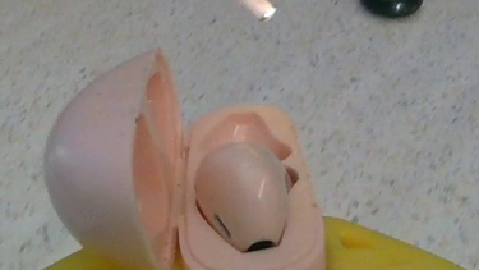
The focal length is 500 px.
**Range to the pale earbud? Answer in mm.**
65 millimetres.

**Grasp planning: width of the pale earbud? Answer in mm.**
13 millimetres.

